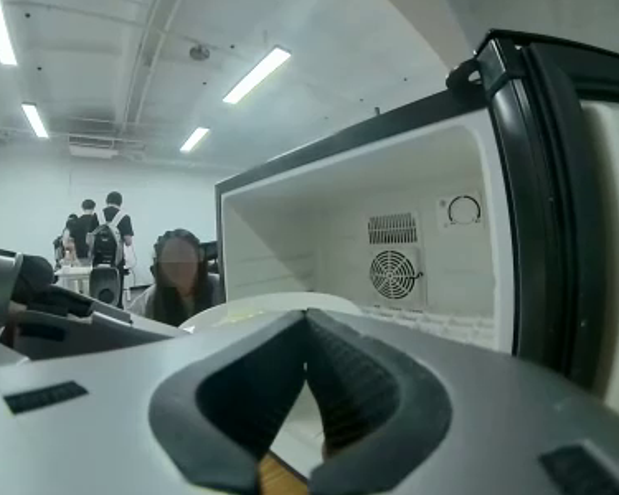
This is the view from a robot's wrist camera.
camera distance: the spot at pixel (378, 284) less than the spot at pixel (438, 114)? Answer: No.
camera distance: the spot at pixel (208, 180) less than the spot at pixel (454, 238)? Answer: No.
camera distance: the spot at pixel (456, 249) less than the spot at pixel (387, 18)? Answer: Yes.
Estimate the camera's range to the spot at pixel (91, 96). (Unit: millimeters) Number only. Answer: 2603
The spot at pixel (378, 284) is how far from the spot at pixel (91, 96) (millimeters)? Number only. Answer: 4683
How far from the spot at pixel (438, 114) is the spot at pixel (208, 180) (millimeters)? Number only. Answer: 5569
